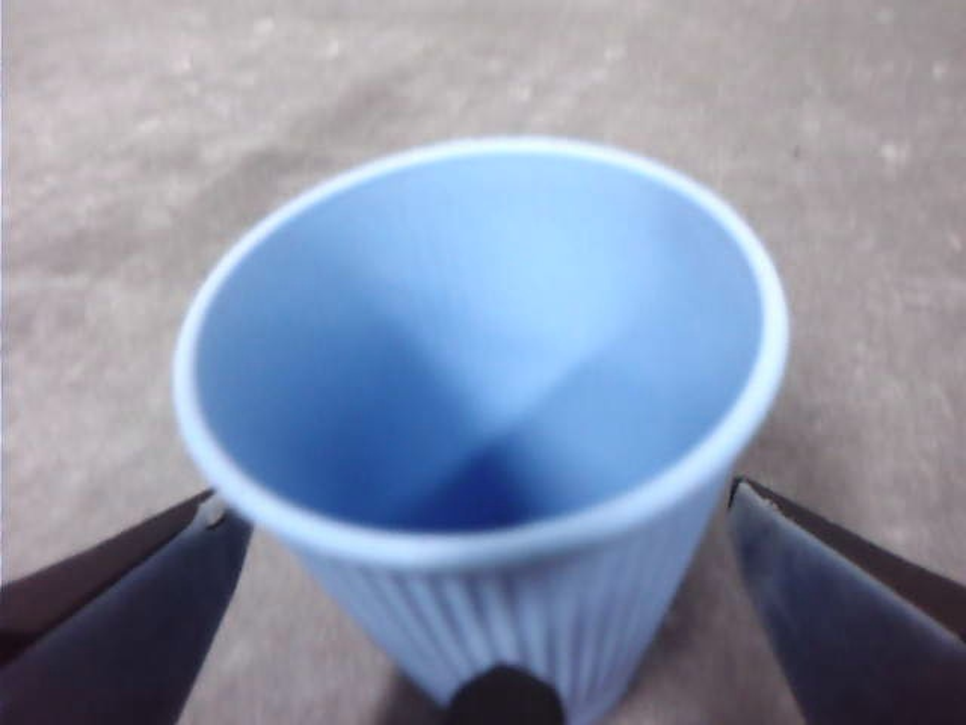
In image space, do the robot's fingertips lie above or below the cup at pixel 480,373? below
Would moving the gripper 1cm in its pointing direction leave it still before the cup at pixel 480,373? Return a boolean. true
